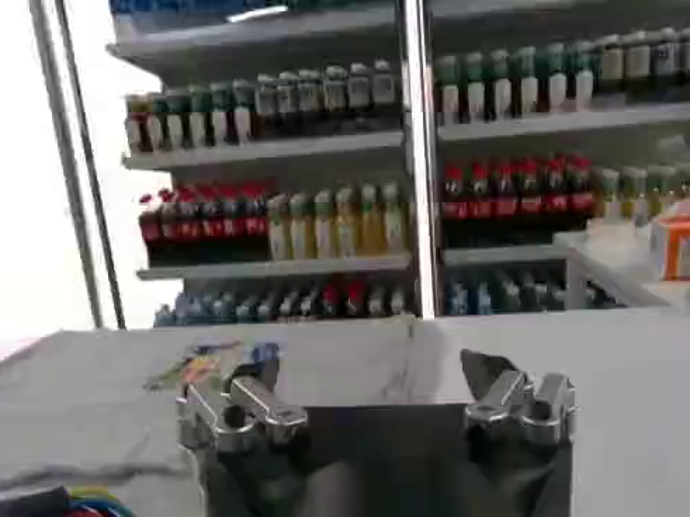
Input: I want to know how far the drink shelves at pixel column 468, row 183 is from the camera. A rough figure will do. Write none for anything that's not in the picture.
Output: Relative to the camera, the drink shelves at pixel column 468, row 183 sits at a depth of 4 feet.
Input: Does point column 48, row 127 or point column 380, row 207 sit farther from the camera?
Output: Between point column 380, row 207 and point column 48, row 127, the one that lies farther from the camera is point column 48, row 127.
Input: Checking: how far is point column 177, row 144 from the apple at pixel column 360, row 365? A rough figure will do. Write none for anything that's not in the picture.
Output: none
